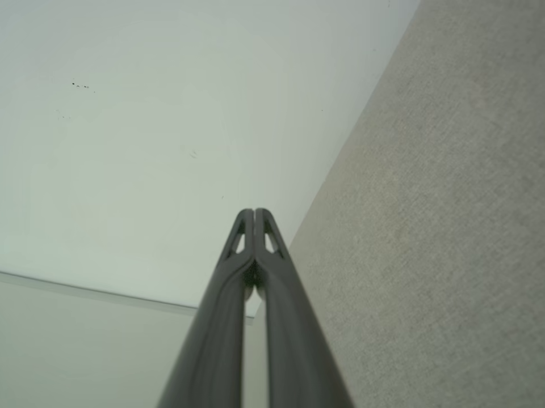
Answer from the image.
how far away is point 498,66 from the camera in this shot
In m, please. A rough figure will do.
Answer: ~0.19 m.
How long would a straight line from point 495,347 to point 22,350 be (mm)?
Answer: ~931 mm.
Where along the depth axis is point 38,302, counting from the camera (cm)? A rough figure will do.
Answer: ~75 cm.
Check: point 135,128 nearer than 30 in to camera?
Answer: Yep.
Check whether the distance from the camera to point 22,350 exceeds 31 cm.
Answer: Yep.
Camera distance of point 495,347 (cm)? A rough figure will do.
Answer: ~15 cm.
